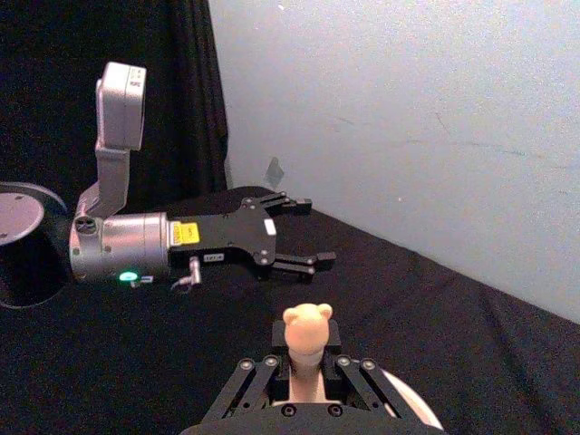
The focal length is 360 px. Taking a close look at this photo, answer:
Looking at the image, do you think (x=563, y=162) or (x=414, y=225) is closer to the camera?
(x=563, y=162)

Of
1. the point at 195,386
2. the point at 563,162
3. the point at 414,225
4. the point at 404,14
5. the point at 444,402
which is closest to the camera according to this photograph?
the point at 444,402

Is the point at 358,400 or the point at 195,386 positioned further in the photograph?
the point at 195,386

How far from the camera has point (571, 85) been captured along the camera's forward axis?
0.35 metres

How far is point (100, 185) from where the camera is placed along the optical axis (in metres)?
0.25

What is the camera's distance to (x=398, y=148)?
533mm

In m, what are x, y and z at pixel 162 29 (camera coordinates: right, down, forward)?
(-0.289, -0.436, 0.819)

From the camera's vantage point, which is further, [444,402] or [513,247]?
[513,247]

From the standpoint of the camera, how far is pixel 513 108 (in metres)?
0.40

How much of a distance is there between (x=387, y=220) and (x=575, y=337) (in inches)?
11.13

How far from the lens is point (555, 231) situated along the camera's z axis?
0.40 meters

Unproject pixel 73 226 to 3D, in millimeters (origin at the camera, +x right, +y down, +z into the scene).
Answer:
(-168, 7, 279)

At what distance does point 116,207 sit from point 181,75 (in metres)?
0.70

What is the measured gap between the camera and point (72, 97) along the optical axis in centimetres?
74.8

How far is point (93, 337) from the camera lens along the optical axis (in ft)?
1.30

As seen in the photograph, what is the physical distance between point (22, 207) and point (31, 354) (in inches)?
7.73

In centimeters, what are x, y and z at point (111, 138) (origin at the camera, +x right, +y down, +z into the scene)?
(-10.9, -4.9, 21.9)

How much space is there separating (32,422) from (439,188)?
1.696ft

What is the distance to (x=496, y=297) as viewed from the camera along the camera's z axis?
44.1 centimetres

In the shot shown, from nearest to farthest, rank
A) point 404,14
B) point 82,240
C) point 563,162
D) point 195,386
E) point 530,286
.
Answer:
1. point 82,240
2. point 195,386
3. point 563,162
4. point 530,286
5. point 404,14

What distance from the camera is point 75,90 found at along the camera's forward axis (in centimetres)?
74.8

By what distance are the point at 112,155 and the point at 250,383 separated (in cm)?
17.6

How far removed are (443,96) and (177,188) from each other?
27.64 inches
